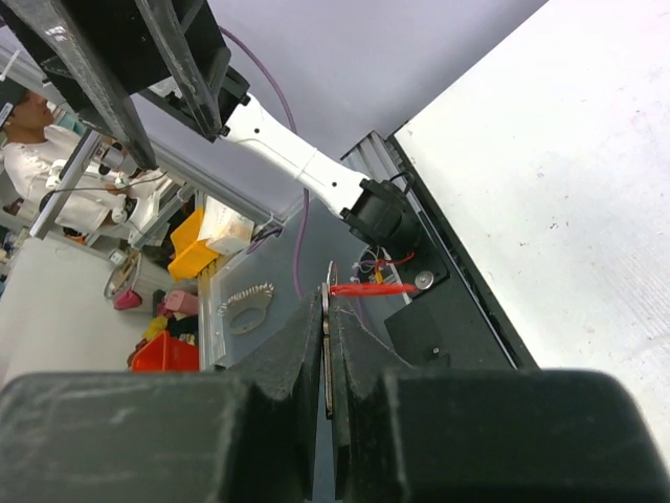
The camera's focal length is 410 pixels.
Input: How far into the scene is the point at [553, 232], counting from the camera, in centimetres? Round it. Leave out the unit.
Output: 52
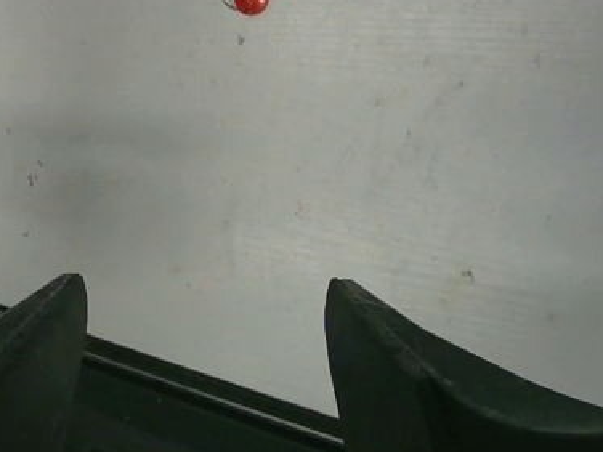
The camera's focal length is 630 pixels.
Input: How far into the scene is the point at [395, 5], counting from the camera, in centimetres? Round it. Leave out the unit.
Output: 35
